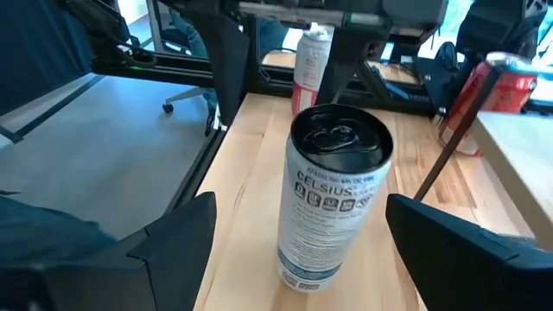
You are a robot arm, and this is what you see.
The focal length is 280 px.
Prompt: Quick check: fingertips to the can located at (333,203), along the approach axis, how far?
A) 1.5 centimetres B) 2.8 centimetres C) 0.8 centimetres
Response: B

